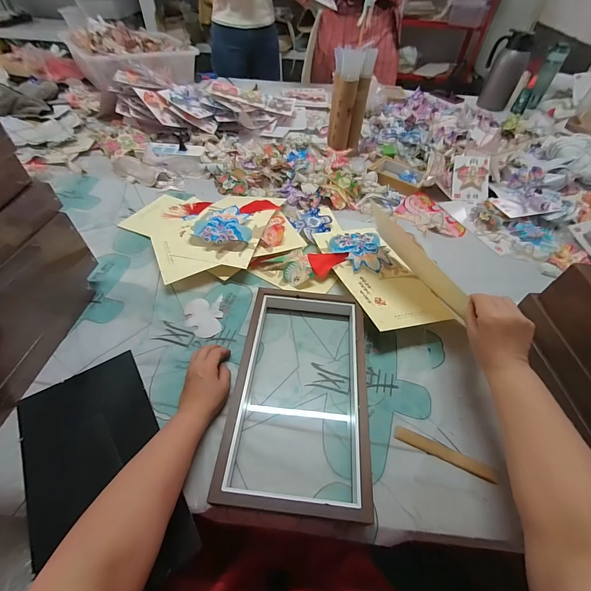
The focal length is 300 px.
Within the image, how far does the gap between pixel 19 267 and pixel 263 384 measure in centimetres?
41.0

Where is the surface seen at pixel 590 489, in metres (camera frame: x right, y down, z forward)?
(0.290, 0.190, 0.298)

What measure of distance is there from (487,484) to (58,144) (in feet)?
4.747

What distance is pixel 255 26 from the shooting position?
60.65 inches

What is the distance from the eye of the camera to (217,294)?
630 millimetres

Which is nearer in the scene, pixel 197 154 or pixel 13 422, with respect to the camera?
pixel 13 422

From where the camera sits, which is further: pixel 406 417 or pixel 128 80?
pixel 128 80

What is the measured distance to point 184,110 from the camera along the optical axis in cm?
101.9

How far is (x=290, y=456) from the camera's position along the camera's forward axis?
44.2 cm

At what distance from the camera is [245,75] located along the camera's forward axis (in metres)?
1.678

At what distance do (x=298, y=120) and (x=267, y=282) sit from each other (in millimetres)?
921

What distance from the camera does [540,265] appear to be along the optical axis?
756 millimetres

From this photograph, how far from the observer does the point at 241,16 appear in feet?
4.916

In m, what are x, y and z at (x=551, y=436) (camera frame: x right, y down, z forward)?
(0.281, 0.155, 0.333)

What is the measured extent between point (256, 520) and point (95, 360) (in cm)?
37.0

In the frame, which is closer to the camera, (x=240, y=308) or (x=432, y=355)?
(x=432, y=355)

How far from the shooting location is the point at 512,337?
1.283ft

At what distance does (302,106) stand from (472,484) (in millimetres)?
1495

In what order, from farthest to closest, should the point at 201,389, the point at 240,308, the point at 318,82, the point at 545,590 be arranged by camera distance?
the point at 318,82, the point at 240,308, the point at 201,389, the point at 545,590

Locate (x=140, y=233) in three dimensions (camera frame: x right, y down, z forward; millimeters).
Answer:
(-369, -147, 721)

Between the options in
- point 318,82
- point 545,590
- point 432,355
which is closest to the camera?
point 545,590

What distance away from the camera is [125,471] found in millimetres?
343

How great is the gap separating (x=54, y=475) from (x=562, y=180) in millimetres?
1359
